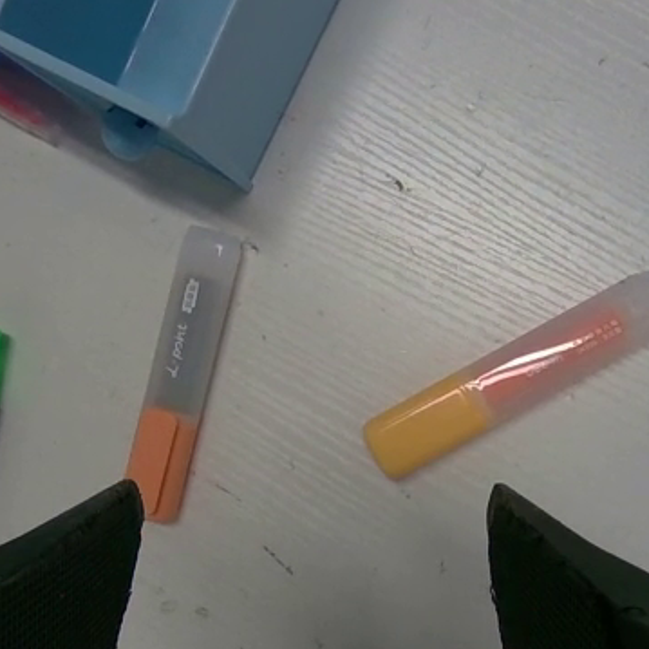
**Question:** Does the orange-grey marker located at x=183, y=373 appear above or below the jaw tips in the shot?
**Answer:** above

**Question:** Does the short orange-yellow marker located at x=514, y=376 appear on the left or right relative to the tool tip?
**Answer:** right

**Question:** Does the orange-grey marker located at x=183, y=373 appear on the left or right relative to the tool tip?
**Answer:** left

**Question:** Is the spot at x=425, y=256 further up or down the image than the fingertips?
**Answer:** up

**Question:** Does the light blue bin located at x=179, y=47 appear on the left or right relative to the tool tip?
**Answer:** left

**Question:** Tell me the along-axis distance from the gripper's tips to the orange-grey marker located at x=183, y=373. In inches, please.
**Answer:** 4.2 inches

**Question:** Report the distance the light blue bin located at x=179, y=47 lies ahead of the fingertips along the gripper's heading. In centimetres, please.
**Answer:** 21.0 centimetres

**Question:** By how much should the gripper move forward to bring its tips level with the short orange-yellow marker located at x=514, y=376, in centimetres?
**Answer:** 8.9 centimetres

